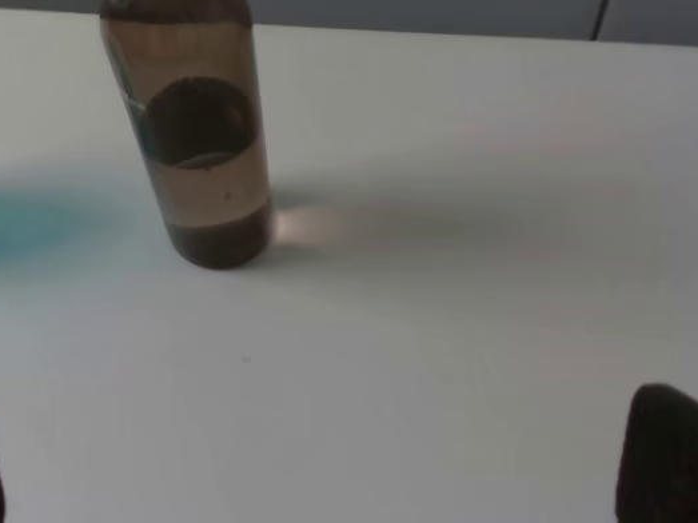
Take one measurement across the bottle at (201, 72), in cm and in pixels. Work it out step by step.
Actual span ~ 5.9 cm
Edge pixels: (118, 81), (256, 67)
Span in pixels = sqrt((256 - 118)**2 + (81 - 67)**2) = 139 px
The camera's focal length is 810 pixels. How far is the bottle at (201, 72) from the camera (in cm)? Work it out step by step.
Distance from the camera = focal length * actual span / span in pixels = 810 * 5.9 / 139 = 34.4 cm
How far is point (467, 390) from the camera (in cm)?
40.8
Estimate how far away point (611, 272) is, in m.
0.449
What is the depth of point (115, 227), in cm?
47.6
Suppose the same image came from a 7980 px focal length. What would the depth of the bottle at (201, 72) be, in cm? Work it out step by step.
Distance from the camera = focal length * actual span / span in pixels = 7980 * 5.9 / 139 = 338.7 cm
